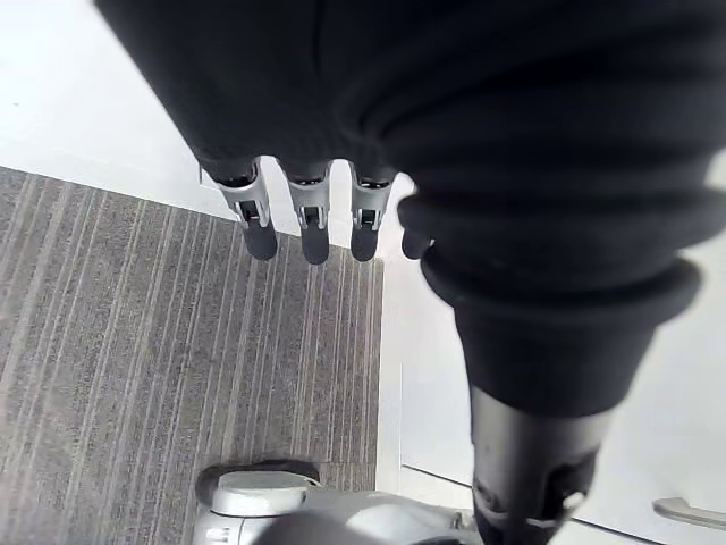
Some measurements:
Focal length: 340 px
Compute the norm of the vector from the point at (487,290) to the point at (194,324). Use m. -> 0.546 m.
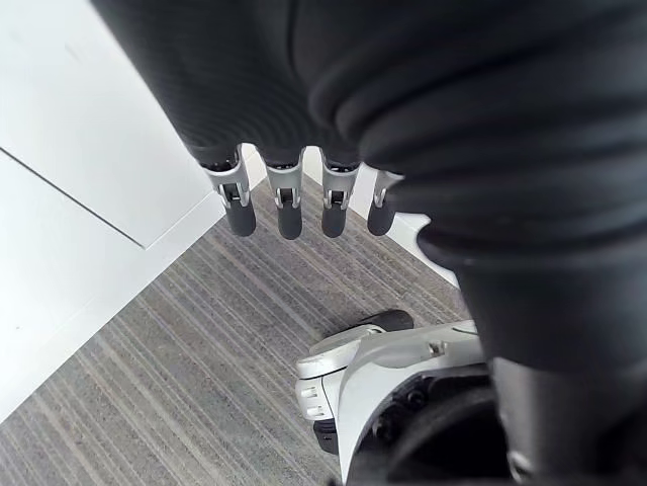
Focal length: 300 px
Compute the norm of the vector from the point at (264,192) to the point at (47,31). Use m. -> 0.385 m.
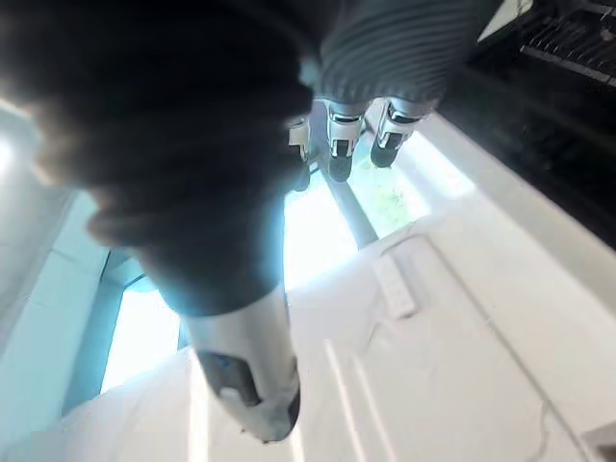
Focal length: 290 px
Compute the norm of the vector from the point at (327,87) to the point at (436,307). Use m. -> 0.770 m.
